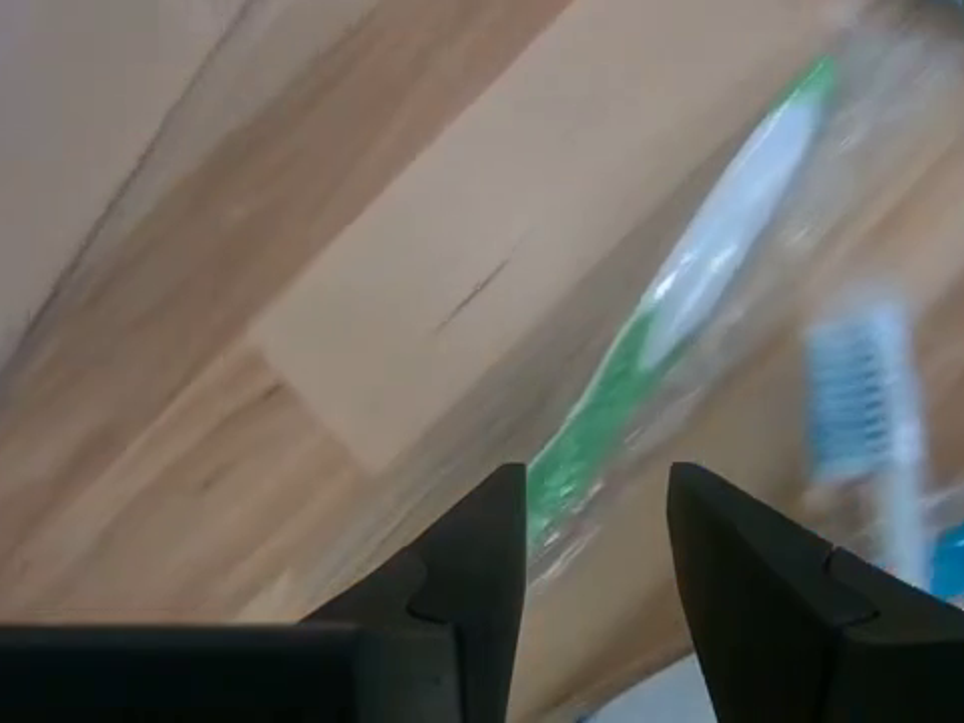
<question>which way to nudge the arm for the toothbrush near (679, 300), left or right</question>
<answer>right</answer>
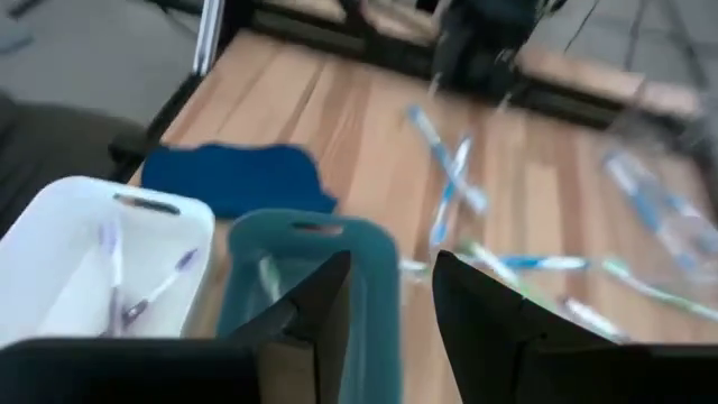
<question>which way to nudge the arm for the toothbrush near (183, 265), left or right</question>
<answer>left</answer>
